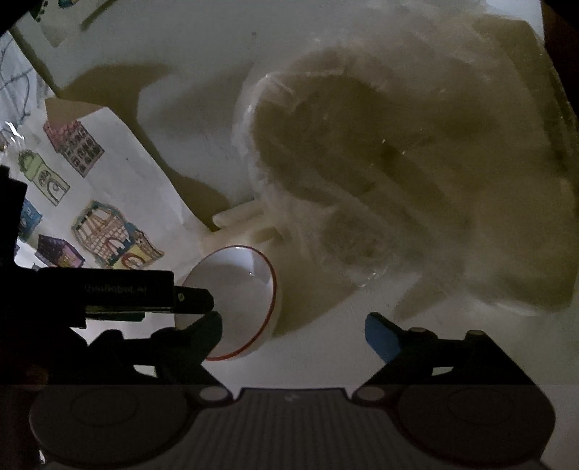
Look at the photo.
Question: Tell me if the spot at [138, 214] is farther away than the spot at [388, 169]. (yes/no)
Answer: yes

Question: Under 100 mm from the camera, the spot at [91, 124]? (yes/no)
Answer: no

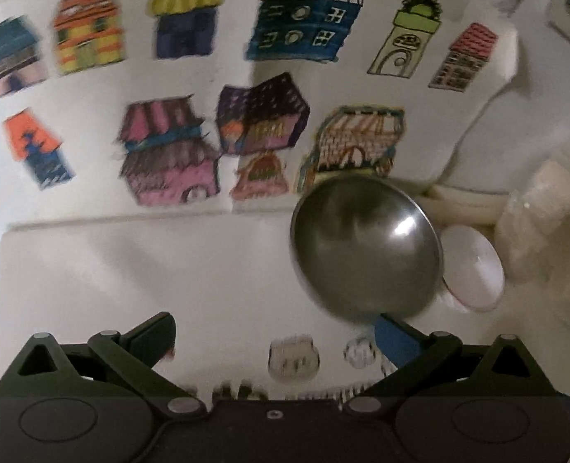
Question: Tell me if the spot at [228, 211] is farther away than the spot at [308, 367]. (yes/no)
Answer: yes

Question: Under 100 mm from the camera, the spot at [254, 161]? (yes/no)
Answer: no

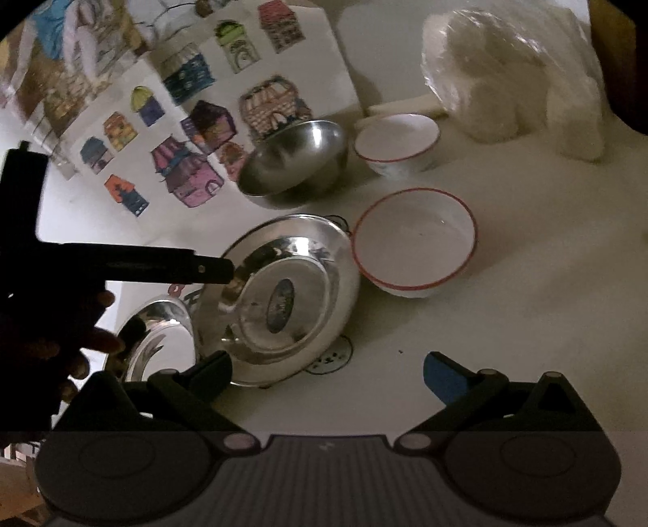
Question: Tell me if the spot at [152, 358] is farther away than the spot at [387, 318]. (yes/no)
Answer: yes

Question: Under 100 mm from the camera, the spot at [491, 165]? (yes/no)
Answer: no

